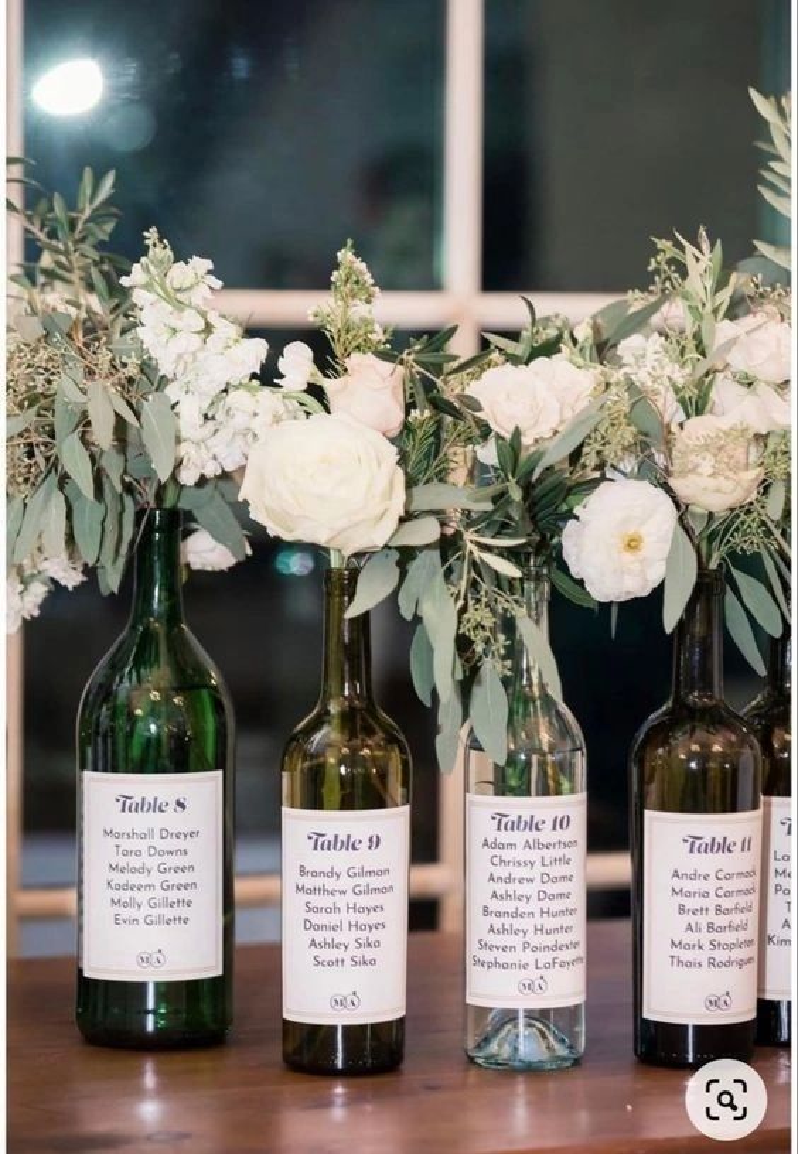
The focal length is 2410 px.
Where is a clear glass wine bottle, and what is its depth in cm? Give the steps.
Position in the image: (525, 874)
Endpoints: (521, 1065), (534, 564)
Span in the image = sqrt((534 - 521)^2 + (1065 - 564)^2) = 501 px
True span: about 30.0 cm
Depth = focal length * true span / span in the image = 2410 * 30.0 / 501 = 144.3 cm
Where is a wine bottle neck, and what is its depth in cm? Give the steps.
Position in the image: (344, 642)
Endpoints: (340, 569), (347, 702)
Span in the image = sqrt((347 - 340)^2 + (702 - 569)^2) = 133 px
True span: about 8.0 cm
Depth = focal length * true span / span in the image = 2410 * 8.0 / 133 = 145.0 cm
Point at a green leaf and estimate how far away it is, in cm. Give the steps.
Position in the image: (678, 577)
Endpoints: (669, 632), (681, 525)
Span in the image = sqrt((681 - 669)^2 + (632 - 525)^2) = 108 px
True span: about 6.4 cm
Depth = focal length * true span / span in the image = 2410 * 6.4 / 108 = 142.8 cm
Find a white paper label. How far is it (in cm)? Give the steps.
Position in the image: (345, 914)
Endpoints: (343, 1024), (348, 812)
Span in the image = sqrt((348 - 343)^2 + (1024 - 812)^2) = 212 px
True span: about 12.6 cm
Depth = focal length * true span / span in the image = 2410 * 12.6 / 212 = 143.2 cm
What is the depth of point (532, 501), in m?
1.44
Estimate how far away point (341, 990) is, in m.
1.42
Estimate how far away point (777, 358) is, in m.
1.45
